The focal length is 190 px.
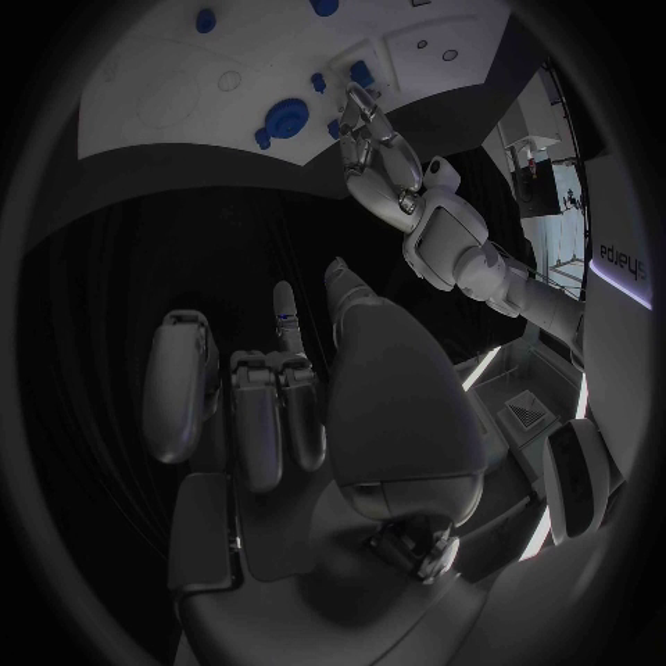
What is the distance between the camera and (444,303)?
1.000m

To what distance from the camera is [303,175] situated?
41.9 cm

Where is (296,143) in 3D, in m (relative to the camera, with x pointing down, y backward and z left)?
(-0.271, -0.263, 0.060)

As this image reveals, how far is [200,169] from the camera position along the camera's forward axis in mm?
207

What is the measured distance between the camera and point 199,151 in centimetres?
17.0

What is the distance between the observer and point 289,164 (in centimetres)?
33.4

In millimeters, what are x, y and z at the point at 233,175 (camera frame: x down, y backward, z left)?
(-240, -276, 182)

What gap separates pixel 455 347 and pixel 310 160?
1252 mm

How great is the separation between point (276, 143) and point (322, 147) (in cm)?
11.1

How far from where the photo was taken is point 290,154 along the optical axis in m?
0.292

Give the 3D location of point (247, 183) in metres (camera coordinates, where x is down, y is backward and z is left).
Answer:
(-0.263, -0.335, 0.180)

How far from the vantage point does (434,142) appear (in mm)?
369

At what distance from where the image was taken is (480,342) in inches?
43.15

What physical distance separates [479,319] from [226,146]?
4.742 ft

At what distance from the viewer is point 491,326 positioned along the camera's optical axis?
1.049 meters
